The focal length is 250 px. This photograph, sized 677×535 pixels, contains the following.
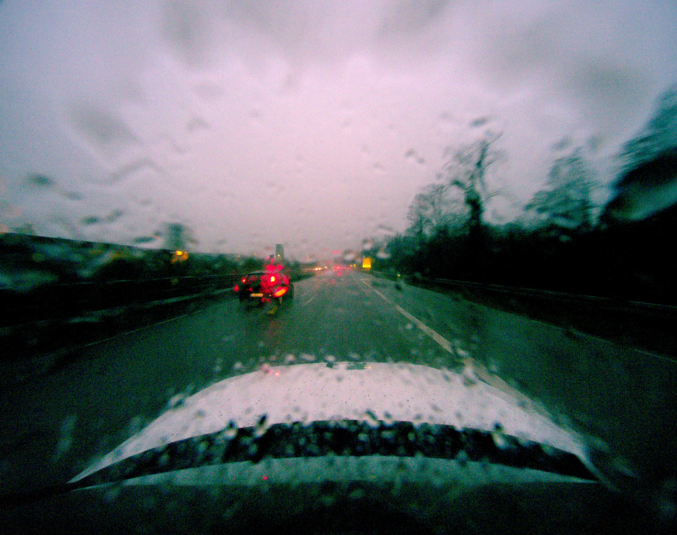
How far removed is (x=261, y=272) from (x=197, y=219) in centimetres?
396

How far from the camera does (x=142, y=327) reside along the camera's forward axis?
6.71 meters

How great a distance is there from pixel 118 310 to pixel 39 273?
15.8 metres

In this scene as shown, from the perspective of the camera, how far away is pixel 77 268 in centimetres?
2007

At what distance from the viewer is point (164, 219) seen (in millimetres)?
9983

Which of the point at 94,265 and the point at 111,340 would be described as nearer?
the point at 111,340

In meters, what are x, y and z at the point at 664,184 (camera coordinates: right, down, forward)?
(32.91, -8.27, 25.92)

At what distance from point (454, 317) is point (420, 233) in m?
57.2

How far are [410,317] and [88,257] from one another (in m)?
27.1

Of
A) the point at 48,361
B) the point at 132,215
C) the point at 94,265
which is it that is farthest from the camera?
the point at 94,265

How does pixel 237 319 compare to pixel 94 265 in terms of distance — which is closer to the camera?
pixel 237 319

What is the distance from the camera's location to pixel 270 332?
6063 mm

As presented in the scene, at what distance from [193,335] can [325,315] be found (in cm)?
354

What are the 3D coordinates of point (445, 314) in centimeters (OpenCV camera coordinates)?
(327, 152, 809)

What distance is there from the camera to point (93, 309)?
642cm

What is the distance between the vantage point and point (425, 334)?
593cm

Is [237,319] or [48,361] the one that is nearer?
[48,361]

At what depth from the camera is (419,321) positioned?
6936mm

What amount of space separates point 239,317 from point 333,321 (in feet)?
11.1

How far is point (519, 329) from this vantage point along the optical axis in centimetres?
619

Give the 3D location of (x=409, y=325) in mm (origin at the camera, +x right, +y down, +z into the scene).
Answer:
(1699, 1508, 6494)

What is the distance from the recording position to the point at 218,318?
8.20m

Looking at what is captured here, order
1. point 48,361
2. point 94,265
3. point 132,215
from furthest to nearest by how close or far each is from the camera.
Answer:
point 94,265 > point 132,215 > point 48,361
